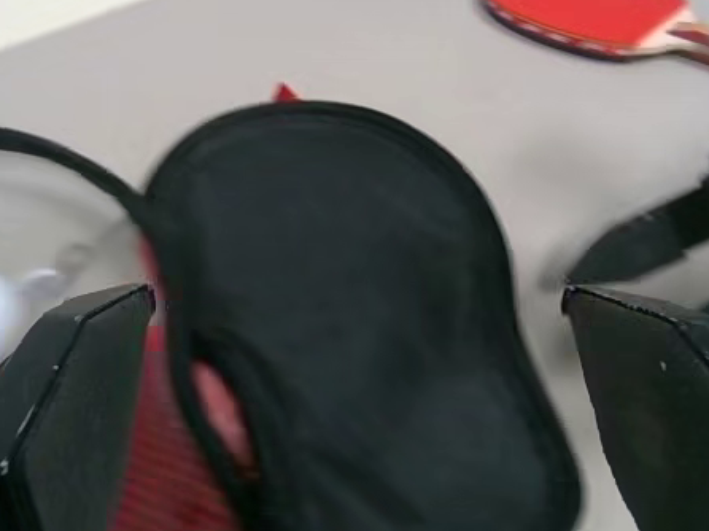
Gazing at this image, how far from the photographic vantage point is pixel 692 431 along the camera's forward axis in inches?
2.93

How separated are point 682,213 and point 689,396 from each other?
0.637ft

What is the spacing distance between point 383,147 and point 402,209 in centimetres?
4.0

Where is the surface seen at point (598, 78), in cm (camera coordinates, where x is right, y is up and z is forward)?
(16.6, 12.7, 43.1)

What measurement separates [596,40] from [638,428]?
0.413 m

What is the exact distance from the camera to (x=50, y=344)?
2.77 inches

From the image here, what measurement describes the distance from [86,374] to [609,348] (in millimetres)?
73

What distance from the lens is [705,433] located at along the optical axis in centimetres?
7.2

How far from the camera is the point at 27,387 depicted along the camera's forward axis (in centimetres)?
6.4

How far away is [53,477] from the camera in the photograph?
6.3 cm

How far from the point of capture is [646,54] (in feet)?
1.515

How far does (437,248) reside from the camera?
0.874 feet

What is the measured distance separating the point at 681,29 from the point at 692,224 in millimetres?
281

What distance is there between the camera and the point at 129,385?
9.0 cm

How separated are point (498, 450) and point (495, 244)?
9.1 centimetres

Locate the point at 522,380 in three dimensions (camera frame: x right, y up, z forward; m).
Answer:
(0.062, -0.043, 0.235)

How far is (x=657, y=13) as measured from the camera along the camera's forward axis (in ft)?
1.558

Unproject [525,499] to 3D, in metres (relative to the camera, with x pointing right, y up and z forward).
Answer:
(0.055, -0.076, 0.206)
